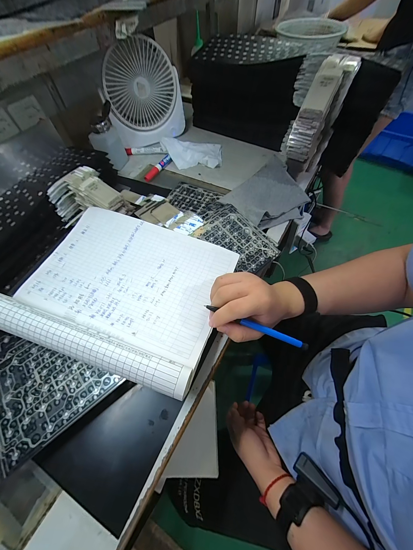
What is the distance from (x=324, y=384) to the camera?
38.5 centimetres

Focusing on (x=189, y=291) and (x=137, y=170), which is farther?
(x=137, y=170)

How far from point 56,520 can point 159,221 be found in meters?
0.403

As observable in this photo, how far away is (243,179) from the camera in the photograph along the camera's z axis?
508 mm

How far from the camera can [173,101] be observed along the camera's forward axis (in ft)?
1.743

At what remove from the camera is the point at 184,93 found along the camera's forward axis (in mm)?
807

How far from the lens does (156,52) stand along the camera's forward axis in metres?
0.450

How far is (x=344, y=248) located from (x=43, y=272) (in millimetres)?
1712

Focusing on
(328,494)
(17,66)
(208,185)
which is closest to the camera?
(17,66)

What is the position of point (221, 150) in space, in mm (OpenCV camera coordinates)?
(40, -335, 557)

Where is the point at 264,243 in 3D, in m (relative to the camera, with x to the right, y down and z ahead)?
(0.098, -0.052, 0.350)

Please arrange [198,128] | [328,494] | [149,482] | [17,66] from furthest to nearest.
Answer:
[198,128]
[328,494]
[17,66]
[149,482]

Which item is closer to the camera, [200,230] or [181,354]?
[181,354]

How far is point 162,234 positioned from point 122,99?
409 millimetres

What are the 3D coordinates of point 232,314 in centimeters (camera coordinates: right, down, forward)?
(3.0, 4.5, 23.5)

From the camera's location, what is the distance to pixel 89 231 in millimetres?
366

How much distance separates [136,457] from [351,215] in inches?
78.20

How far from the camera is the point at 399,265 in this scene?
316 millimetres

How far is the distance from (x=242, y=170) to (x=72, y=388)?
1.792 feet

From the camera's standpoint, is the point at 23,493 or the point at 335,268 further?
the point at 335,268

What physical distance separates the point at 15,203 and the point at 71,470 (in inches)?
17.45

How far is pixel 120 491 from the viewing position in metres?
0.227

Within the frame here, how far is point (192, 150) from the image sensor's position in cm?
54.7
